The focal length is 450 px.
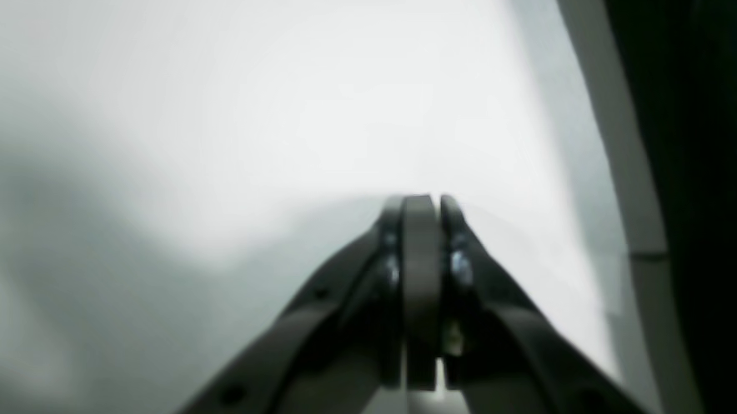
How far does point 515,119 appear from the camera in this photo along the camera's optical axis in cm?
11.9

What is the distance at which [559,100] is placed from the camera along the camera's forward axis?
0.386 feet

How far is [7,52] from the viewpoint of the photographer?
139 mm

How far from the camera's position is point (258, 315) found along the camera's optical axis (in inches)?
5.40

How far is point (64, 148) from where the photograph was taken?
5.55 inches

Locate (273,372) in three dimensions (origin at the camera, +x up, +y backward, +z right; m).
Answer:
(-0.024, -0.066, -0.014)

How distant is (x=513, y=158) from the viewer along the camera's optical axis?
0.120 m

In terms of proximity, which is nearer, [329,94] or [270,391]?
[270,391]

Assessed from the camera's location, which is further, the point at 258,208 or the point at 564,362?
the point at 258,208

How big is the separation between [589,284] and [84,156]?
0.150m

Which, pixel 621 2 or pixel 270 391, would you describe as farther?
pixel 621 2

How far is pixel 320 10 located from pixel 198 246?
7.4cm

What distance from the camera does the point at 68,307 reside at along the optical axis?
5.84 inches

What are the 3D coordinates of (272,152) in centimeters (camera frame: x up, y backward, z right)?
(1.5, -12.8, -2.6)

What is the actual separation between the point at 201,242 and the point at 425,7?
90 mm

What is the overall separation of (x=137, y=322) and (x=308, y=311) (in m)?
0.091

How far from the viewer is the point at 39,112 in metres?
0.140

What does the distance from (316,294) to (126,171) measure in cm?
8.4

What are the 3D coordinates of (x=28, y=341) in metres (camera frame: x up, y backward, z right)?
(-0.043, -0.151, -0.106)

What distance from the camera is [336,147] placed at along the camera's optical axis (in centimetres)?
12.5

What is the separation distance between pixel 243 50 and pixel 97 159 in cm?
5.4
